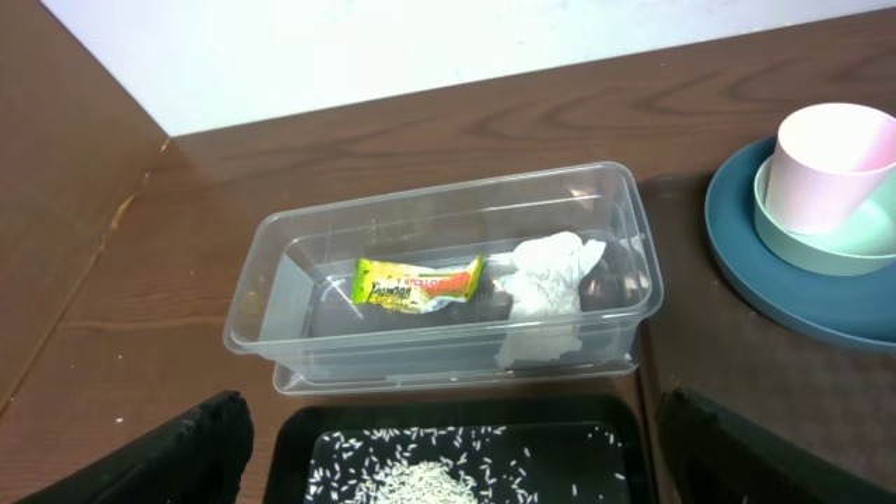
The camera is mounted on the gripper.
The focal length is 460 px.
**What move, in cm along the camera axes (x right, y down, z forward), would bring the gripper's fingertips exactly to the white tissue?**
(8.9, -2.8, 29.9)

**where is the yellow-green-orange snack wrapper relative to the camera? answer as x, y, z in cm, using x right, y down, z forward.**
(-3.6, 3.3, 42.3)

**Where is the cup located with respect to the camera? Answer as x, y, z in cm, with axes x right, y down, z forward.**
(28.8, -7.8, 33.7)

